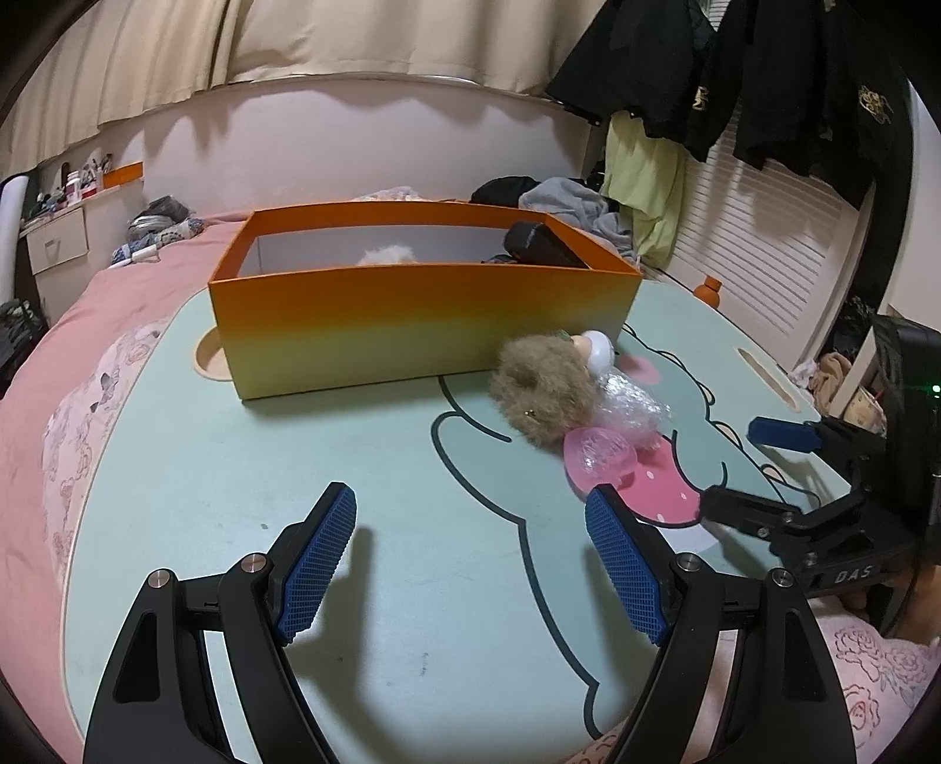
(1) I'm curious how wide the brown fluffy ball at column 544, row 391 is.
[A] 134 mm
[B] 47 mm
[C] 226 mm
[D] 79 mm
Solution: B
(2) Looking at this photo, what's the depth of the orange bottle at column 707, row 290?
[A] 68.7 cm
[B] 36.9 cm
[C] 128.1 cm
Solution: A
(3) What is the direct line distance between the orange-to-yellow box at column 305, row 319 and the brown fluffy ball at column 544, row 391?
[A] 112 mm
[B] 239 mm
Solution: A
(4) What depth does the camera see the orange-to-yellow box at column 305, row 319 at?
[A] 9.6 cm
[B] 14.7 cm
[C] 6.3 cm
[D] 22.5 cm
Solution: B
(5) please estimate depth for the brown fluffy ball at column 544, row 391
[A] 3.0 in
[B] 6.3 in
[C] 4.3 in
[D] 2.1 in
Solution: B
